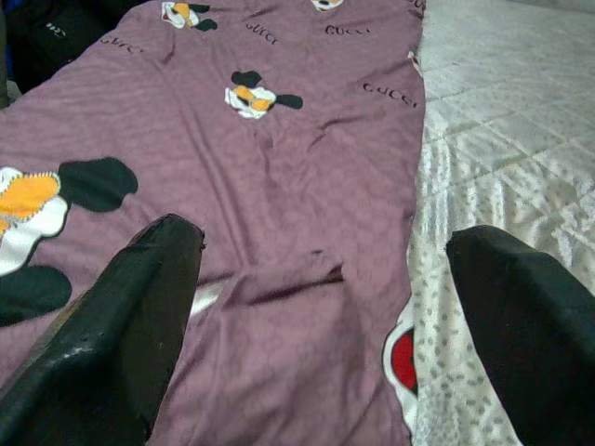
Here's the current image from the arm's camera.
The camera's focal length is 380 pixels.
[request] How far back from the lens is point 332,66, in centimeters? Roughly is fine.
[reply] The depth is 70 centimetres.
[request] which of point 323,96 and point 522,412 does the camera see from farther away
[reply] That would be point 323,96.
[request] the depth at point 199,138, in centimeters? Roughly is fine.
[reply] Maybe 53 centimetres.
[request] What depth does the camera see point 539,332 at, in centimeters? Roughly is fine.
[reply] It's about 7 centimetres away.
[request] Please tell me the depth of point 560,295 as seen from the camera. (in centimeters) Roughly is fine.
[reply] It's about 7 centimetres away.
